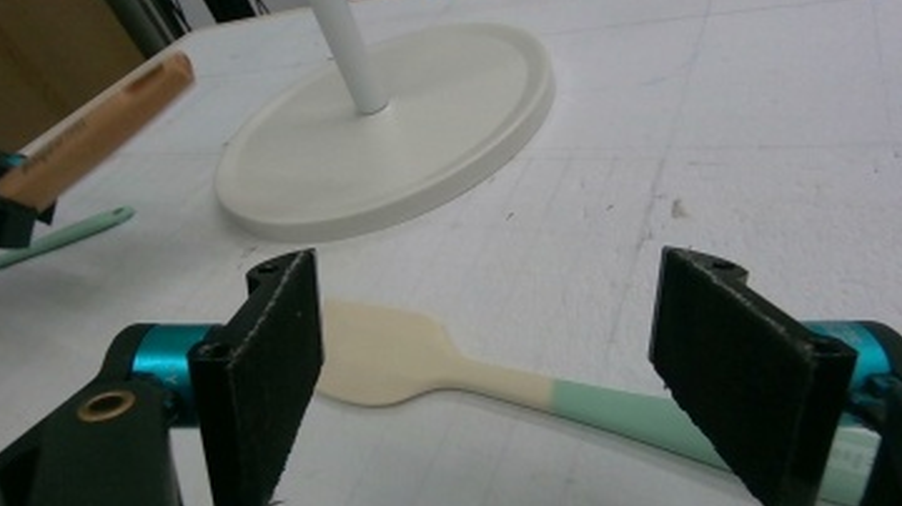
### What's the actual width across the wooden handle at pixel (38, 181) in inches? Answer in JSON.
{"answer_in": 0.7}

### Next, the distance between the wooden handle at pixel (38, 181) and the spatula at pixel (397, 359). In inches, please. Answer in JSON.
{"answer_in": 6.9}

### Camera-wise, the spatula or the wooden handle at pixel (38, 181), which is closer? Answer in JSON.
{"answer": "spatula"}

